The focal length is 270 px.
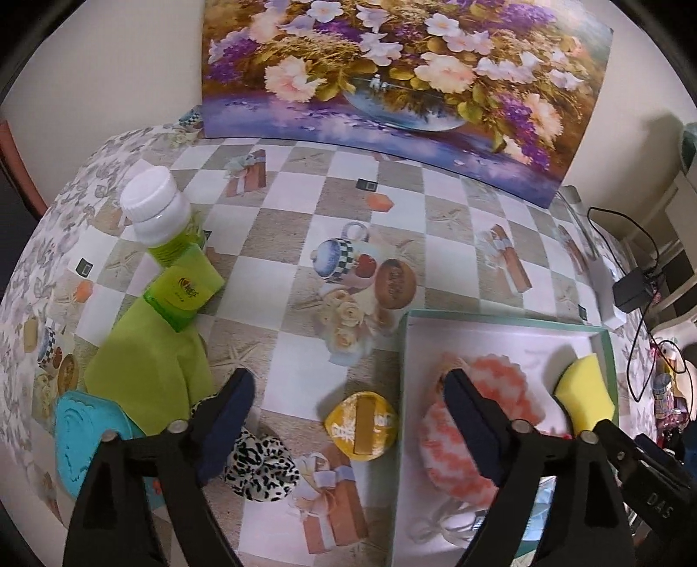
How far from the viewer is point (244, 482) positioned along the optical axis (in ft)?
0.454

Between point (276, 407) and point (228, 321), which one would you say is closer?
point (276, 407)

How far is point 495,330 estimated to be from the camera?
9.06 inches

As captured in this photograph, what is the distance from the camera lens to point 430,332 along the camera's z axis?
8.87 inches

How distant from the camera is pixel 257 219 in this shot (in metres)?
0.269

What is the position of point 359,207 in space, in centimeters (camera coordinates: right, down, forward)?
(1.3, -10.3, 28.6)

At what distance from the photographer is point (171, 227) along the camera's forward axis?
178 mm

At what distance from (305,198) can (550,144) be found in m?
0.372

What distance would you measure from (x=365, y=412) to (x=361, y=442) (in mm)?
22

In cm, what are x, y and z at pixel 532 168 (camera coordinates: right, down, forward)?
(28.6, -20.3, 30.2)

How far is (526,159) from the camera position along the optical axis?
296 millimetres

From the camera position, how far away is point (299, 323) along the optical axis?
0.224m

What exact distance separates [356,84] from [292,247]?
0.240 metres

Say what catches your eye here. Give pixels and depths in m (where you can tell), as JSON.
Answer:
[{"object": "green cloth", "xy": [147, 367], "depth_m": 0.187}, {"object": "leopard-print scrunchie", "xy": [261, 467], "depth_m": 0.145}, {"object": "yellow sponge", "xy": [583, 392]}, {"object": "green tissue pack", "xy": [188, 292], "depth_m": 0.195}, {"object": "white-capped green bottle", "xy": [161, 222], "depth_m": 0.169}, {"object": "green-rimmed tray", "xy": [402, 349], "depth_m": 0.195}]

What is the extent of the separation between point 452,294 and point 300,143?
29.6cm

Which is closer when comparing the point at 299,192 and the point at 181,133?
the point at 299,192

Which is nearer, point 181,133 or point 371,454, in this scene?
point 371,454

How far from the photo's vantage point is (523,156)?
11.58 inches
